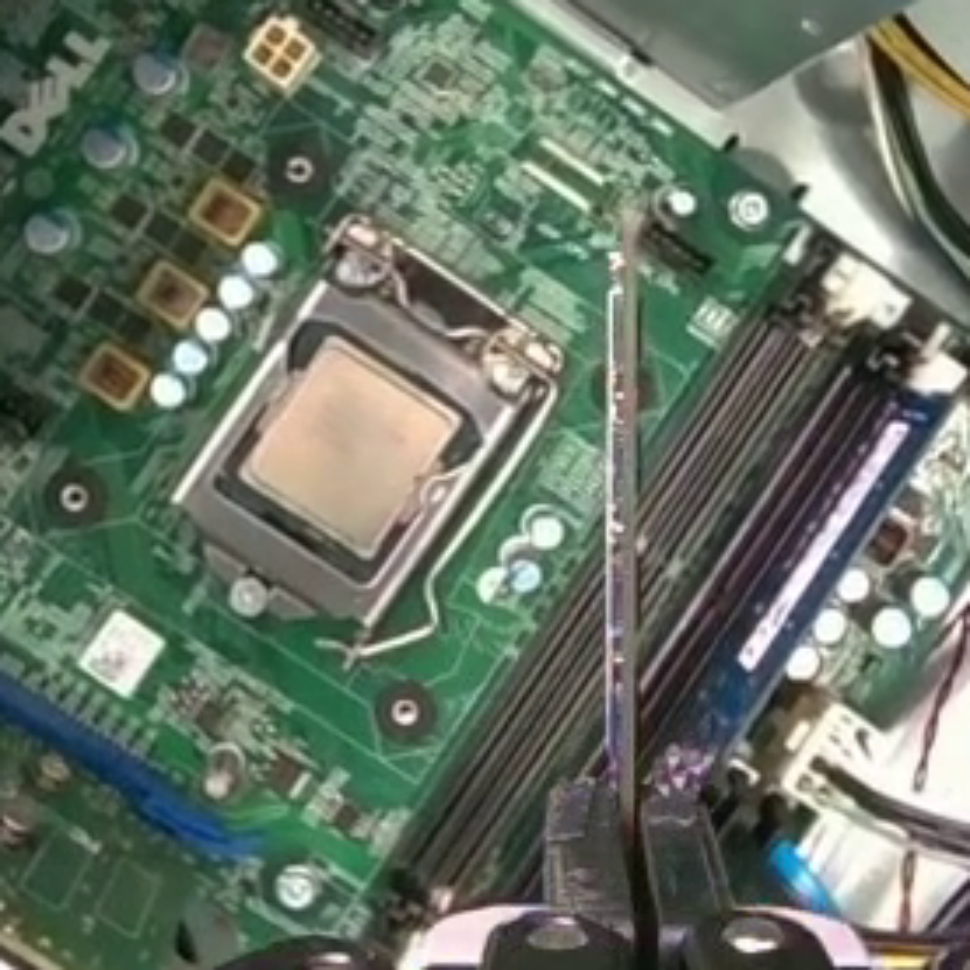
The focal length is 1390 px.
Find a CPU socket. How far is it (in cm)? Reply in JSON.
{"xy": [386, 418], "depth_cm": 26.0}
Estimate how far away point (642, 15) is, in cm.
25.8
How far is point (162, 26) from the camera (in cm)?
26.3
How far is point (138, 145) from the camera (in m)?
0.26
